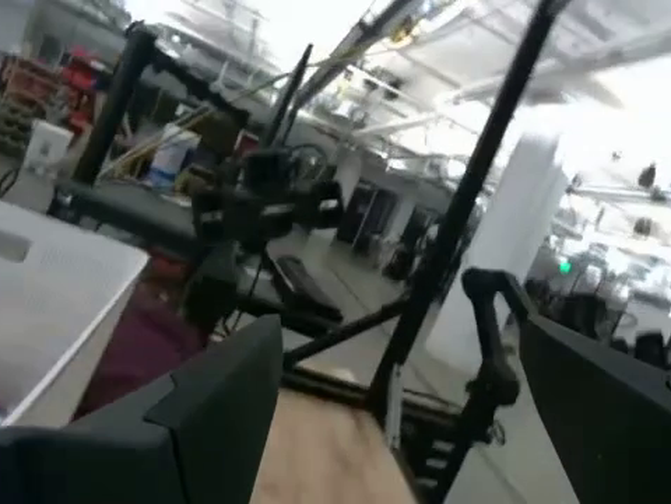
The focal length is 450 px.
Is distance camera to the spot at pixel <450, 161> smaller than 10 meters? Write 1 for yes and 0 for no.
1
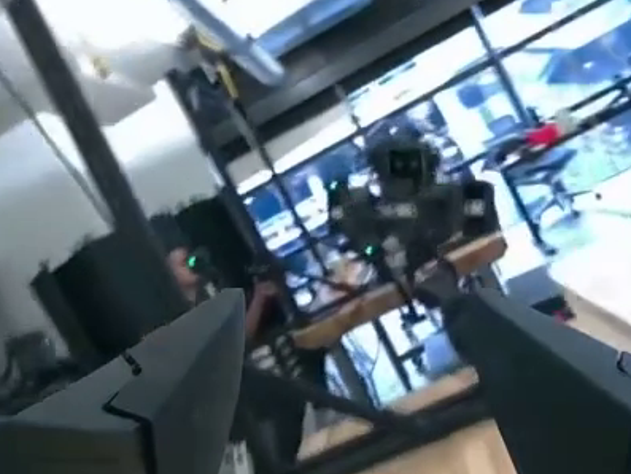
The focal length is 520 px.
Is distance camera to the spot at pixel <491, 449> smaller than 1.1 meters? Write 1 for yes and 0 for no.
1
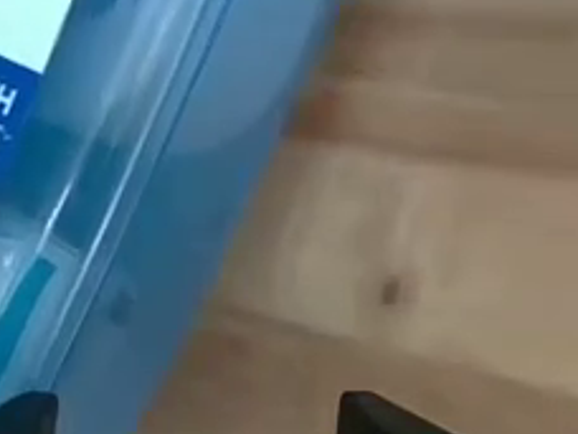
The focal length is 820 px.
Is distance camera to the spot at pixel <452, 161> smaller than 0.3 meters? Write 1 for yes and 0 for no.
1
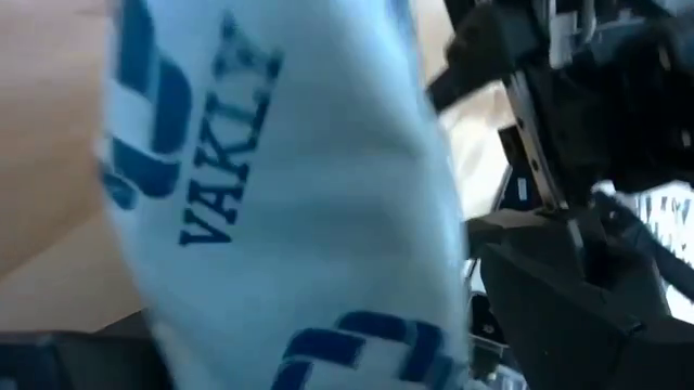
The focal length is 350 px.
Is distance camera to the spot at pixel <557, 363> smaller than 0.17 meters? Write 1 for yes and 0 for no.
1
